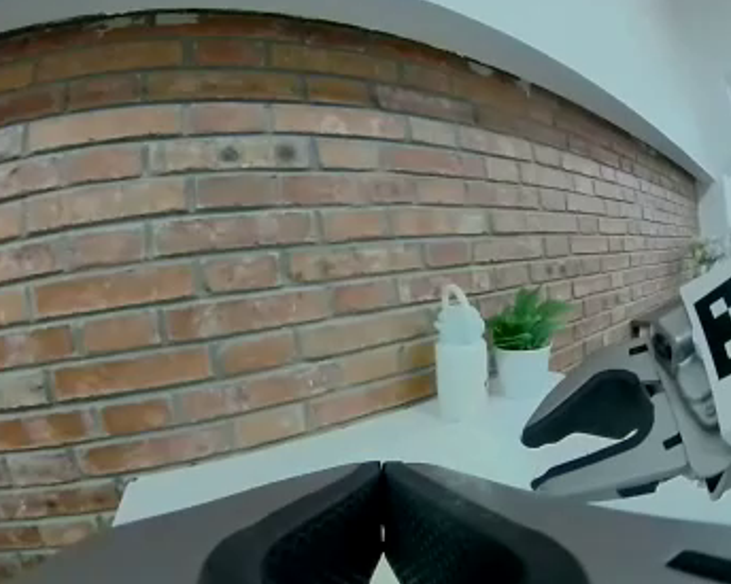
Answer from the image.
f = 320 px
### What's the depth of the surface at (x=406, y=319) in this frame?
57.5 cm.

### Tell me the distance from the viewpoint to the surface at (x=128, y=410).
39.2 cm.

### What's the range from the camera to the surface at (x=355, y=334)?
53.5 cm.

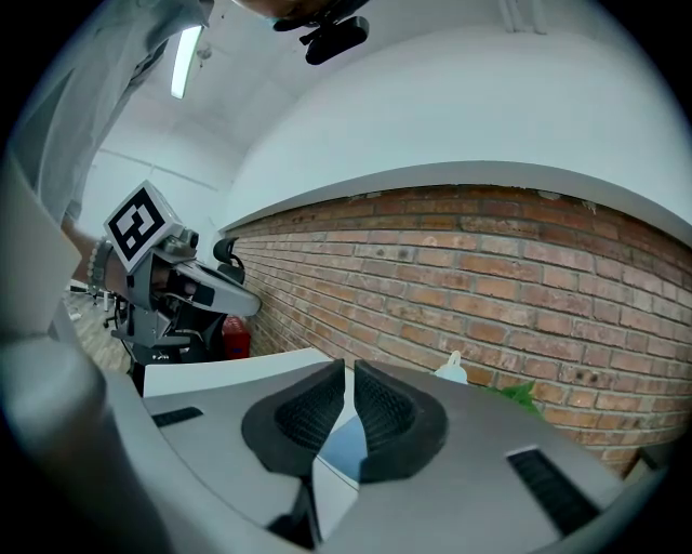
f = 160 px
### What's the depth of the surface at (x=434, y=264) in this frame?
46.8 cm.

### Tell me the distance from the viewpoint to the surface at (x=358, y=332).
58.4 cm.

### What's the range from the camera to the surface at (x=305, y=383)?
7.1 cm.

